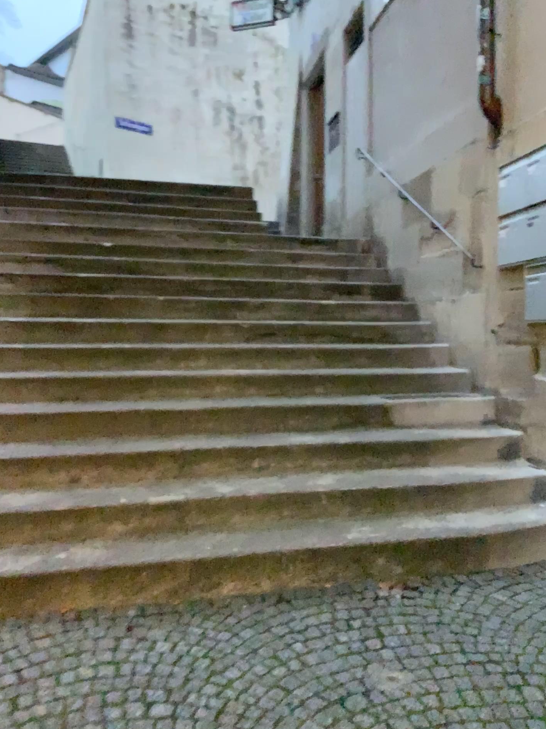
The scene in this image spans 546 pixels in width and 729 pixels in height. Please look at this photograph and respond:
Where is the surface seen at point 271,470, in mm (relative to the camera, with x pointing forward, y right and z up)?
(3154, -5, -534)

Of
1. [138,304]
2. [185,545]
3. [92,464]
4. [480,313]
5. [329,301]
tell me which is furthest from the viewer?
[329,301]

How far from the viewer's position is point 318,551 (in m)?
2.77

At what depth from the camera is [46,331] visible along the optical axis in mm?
4026

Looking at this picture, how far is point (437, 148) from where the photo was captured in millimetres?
4664

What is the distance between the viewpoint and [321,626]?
7.67ft

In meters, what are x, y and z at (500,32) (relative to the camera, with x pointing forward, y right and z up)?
(3.70, 1.37, 1.99)

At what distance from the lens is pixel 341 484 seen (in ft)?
10.0

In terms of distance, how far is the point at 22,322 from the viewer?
4.06 meters

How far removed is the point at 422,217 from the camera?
4.87 metres

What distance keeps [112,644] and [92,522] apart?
0.66 m

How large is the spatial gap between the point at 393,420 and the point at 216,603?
5.38 feet

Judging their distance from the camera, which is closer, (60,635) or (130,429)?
(60,635)

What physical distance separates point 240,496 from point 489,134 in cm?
291

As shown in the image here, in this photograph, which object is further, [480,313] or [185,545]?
[480,313]

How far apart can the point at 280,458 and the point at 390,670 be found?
1.34 metres

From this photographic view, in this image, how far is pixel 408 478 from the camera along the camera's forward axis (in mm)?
3155

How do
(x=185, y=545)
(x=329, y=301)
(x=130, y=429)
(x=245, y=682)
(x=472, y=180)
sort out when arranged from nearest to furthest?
(x=245, y=682)
(x=185, y=545)
(x=130, y=429)
(x=472, y=180)
(x=329, y=301)

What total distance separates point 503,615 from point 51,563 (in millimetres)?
1798

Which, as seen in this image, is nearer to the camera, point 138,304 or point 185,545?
point 185,545

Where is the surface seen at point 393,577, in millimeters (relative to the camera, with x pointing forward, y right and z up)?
(2700, 522, -920)

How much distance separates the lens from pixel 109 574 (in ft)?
8.43

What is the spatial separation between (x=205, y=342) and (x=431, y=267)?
181cm
